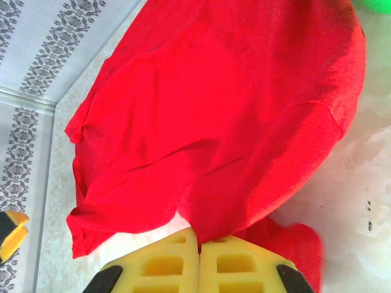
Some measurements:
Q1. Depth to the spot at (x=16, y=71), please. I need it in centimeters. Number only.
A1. 71.1

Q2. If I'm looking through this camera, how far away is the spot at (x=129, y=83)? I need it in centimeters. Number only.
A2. 42.2

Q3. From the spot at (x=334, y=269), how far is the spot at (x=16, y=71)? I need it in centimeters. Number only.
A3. 89.4

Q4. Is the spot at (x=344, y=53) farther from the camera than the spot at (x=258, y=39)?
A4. No.

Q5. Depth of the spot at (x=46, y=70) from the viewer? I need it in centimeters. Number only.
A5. 72.1

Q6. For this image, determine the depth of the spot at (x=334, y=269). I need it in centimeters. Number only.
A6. 17.9

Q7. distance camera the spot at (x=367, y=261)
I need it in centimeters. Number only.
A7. 16.6

